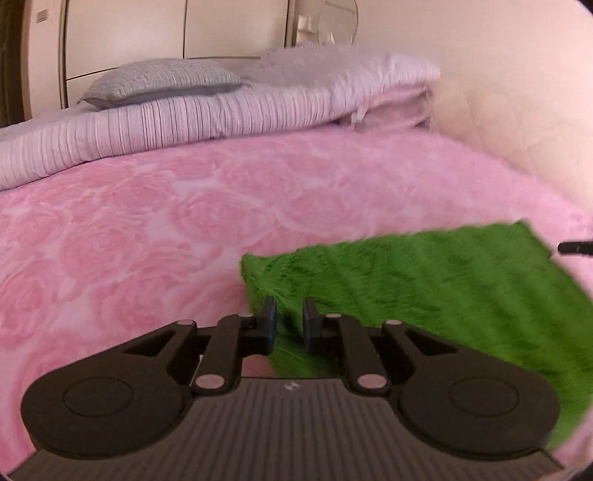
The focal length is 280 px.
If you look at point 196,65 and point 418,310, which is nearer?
point 418,310

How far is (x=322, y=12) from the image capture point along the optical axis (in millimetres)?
1426

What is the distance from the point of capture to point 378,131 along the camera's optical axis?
0.808 meters

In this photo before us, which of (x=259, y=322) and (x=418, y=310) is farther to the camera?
(x=418, y=310)

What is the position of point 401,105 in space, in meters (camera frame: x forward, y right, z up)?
(0.882, 0.408, 0.484)

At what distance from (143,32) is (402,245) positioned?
6.340ft

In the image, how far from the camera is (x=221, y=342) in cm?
7.8

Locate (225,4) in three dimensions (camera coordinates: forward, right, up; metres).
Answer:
(1.371, -0.464, 1.618)

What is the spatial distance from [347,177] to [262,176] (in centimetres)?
15.2

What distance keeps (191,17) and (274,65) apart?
3.456 feet

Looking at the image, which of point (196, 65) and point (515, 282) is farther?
point (196, 65)

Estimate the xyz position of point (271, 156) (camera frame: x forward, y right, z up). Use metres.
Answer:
(0.522, -0.040, 0.154)

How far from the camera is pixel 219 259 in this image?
0.879 feet

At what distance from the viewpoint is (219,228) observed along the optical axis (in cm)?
31.4

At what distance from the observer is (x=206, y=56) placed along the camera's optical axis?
155.1 centimetres

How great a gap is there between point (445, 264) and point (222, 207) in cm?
27.6

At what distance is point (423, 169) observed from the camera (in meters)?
0.570

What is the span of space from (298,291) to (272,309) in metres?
0.080

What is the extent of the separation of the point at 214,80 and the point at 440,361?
76.3 cm

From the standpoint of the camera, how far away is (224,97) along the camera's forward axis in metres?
0.564

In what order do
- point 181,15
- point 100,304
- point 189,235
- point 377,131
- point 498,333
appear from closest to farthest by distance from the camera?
point 498,333, point 100,304, point 189,235, point 377,131, point 181,15

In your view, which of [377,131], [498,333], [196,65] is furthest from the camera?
[377,131]

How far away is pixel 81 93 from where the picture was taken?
3.829 feet
